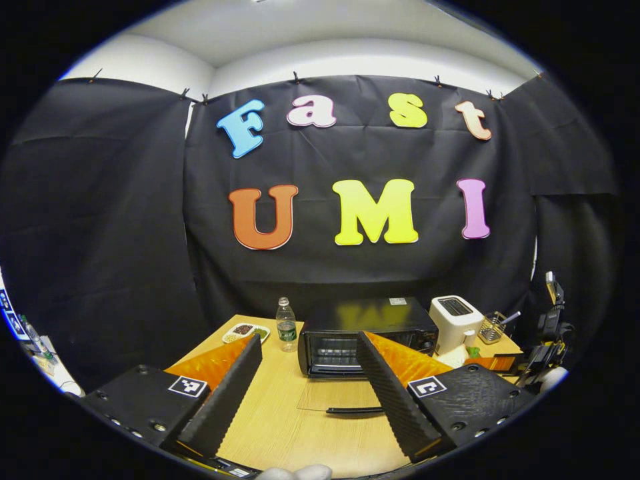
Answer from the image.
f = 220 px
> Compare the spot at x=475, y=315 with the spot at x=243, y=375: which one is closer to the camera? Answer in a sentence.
That's the spot at x=243, y=375.
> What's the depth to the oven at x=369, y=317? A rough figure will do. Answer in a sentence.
The camera is 20in from the oven at x=369, y=317.
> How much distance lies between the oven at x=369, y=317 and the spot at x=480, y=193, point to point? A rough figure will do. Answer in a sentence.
My estimate is 31in.
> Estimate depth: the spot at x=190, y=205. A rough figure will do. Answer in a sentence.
The camera is 34in from the spot at x=190, y=205.
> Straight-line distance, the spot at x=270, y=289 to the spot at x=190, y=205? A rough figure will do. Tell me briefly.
~23in
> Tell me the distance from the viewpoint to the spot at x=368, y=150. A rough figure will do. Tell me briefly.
Roughly 33in from the viewpoint.
